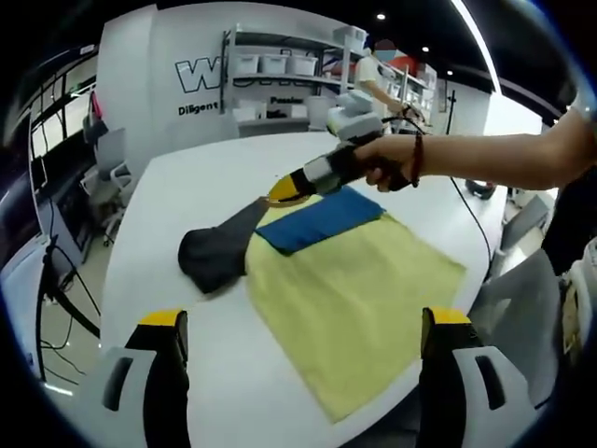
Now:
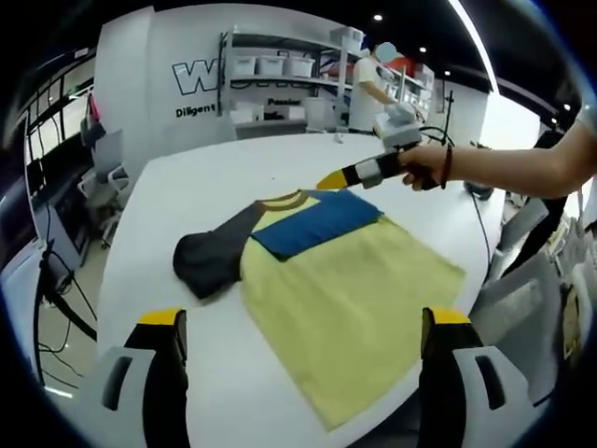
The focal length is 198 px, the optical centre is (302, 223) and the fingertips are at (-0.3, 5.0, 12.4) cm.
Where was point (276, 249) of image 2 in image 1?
[280, 245]
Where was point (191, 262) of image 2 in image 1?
[197, 257]
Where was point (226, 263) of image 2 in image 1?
[231, 258]
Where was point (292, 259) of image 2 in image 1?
[296, 255]
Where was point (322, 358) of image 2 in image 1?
[326, 352]
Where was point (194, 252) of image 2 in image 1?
[199, 248]
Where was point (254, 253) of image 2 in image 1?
[258, 248]
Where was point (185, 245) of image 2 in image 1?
[190, 241]
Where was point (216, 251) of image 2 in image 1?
[221, 247]
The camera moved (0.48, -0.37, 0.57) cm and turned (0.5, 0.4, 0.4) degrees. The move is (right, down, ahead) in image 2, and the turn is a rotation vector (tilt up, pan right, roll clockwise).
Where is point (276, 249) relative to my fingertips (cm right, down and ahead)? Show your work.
Match in image 1: (280, 245)
Lens distortion: small
Corrected for the turn = (280, 245) rotated by (-0.5, -0.4, -0.4) degrees = (279, 247)
Disparity in x = 279 - 276 = 3 px, too small to triangulate
Estimated depth ≈ 33.0 cm
Right of the camera = (x - centre x) · depth / focal length = (276 - 302) · 33.0 / 198 = -4.3 cm
Down from the camera = (y - centre y) · depth / focal length = (249 - 223) · 33.0 / 198 = 4.3 cm
Offset = (right, down, depth) - fingertips = (-4.3, 4.3, 33.0) - (-0.3, 5.0, 12.4) = (-4.0, -0.7, 20.6) cm
Is that point where the fingertips would close? no
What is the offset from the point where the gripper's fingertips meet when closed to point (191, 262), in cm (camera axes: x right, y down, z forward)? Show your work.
Match in image 1: (197, 257)
Lens distortion: too large to triangulate
Estimated depth ≈ 27.1 cm
Right of the camera ≈ -17.3 cm
Down from the camera ≈ 6.1 cm
Offset = (right, down, depth) - fingertips = (-17.3, 6.1, 27.1) - (-0.3, 5.0, 12.4) = (-17.0, 1.1, 14.7) cm
Is that point where the fingertips would close? no
